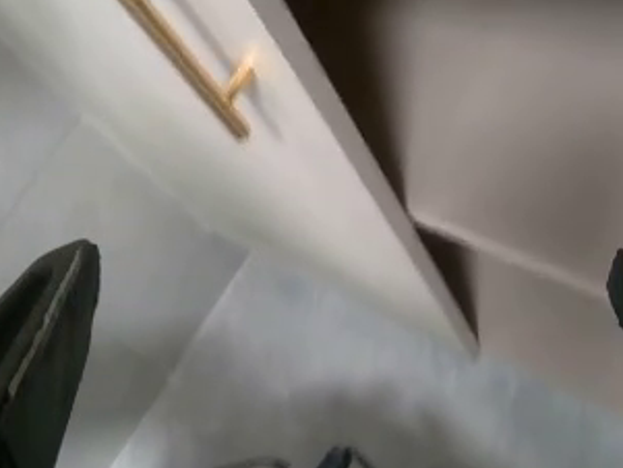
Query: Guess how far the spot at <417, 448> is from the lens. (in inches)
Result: About 32.7 inches.
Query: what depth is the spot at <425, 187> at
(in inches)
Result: About 18.5 inches.
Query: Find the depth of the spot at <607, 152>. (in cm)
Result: About 42.1 centimetres.
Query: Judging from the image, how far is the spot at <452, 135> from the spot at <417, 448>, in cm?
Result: About 48.9 centimetres.
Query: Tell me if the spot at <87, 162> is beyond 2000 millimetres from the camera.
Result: No.
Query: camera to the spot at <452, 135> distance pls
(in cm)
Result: About 47.8 centimetres.
